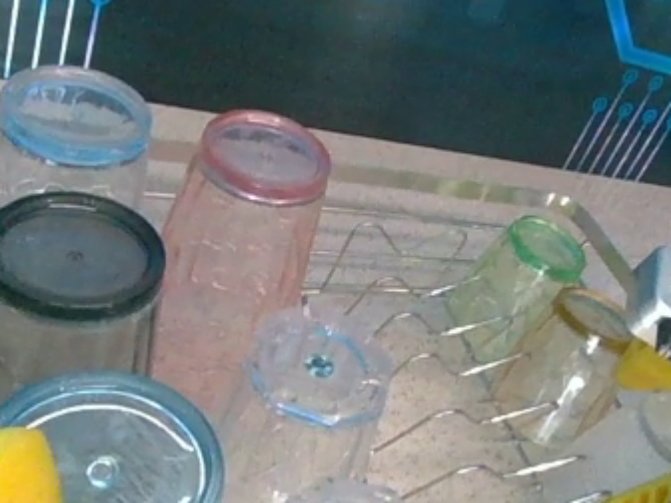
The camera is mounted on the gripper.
Distance-wise, which is closer to the fingertips: the green cup @ [522, 278] or the pink cup @ [248, 244]? the pink cup
Which way to the amber cup @ [584, 354] from the tool tip, left or right? right
which closer to fingertip, the blue-rimmed cup @ [72, 136] or the smoky grey cup @ [66, 280] the smoky grey cup
Is the amber cup @ [584, 354] beyond where the jaws end up after a 5 in advance along their pointing direction? (Y/N) Y
